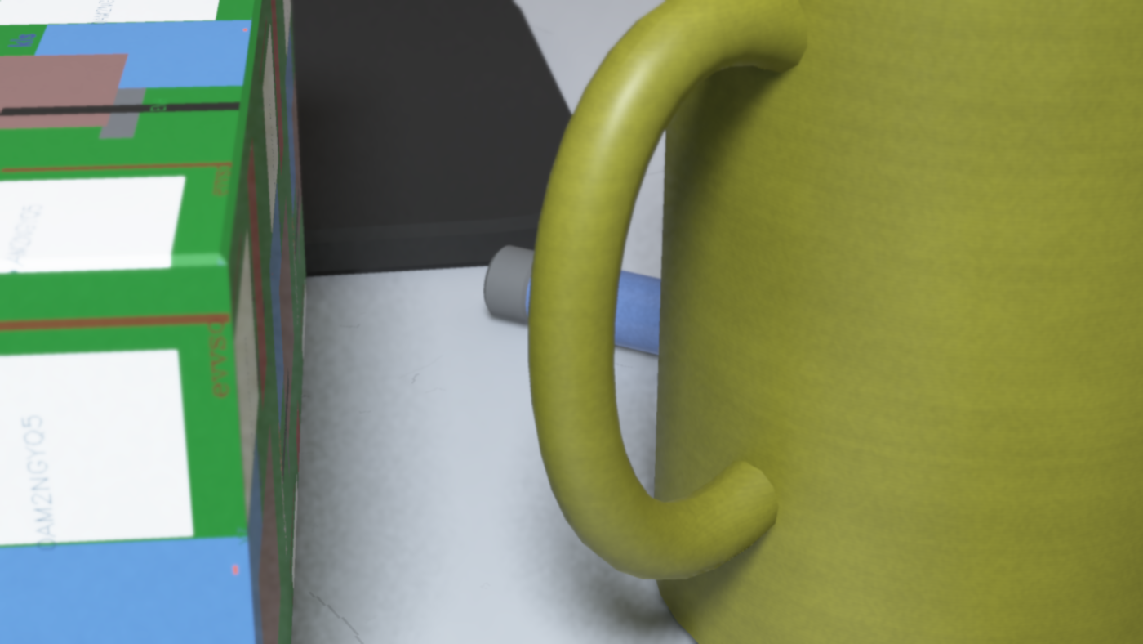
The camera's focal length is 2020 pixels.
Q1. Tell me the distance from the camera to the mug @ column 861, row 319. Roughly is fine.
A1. 24 centimetres

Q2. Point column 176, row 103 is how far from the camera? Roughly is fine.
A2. 23 centimetres

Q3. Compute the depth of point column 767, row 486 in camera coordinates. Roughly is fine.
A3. 26 centimetres

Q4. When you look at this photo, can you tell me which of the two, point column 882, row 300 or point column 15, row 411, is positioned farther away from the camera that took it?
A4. Point column 882, row 300

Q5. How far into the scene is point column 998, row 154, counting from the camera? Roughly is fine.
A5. 23 centimetres

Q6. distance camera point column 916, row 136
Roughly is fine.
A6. 23 centimetres

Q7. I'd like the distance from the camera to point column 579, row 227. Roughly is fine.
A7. 22 centimetres

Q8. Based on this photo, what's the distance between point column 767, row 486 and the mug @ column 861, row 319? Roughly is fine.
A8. 3 centimetres

